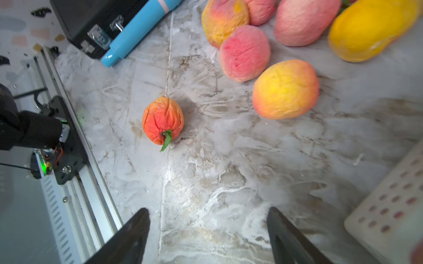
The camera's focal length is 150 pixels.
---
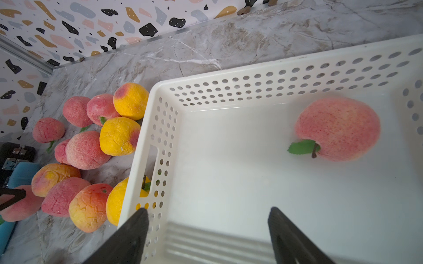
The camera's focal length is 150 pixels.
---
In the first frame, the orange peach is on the right.
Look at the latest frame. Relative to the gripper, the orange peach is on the left.
